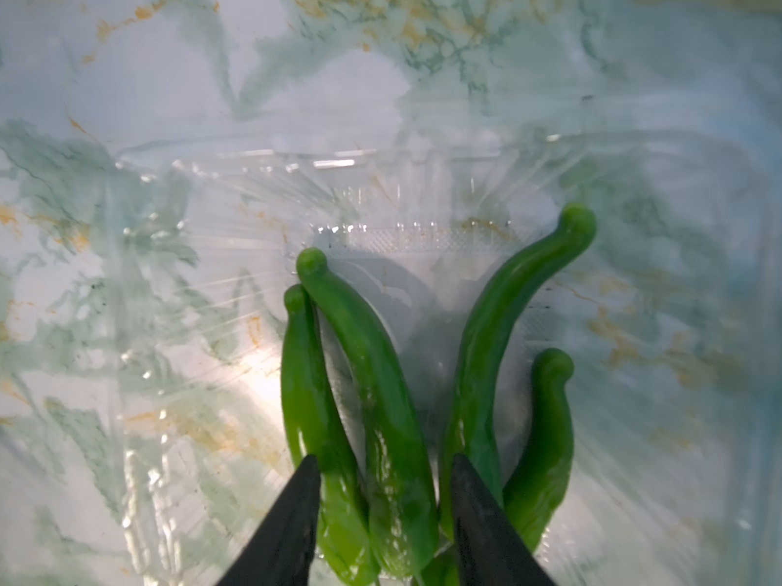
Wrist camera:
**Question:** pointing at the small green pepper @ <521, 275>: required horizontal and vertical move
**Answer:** I'd say 4.8 centimeters to the right and 4.3 centimeters up.

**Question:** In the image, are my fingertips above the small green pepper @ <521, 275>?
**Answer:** No.

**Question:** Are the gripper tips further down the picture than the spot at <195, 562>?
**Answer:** No.

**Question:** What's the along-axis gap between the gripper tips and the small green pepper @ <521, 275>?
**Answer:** The small green pepper @ <521, 275>: 3.6 centimeters.

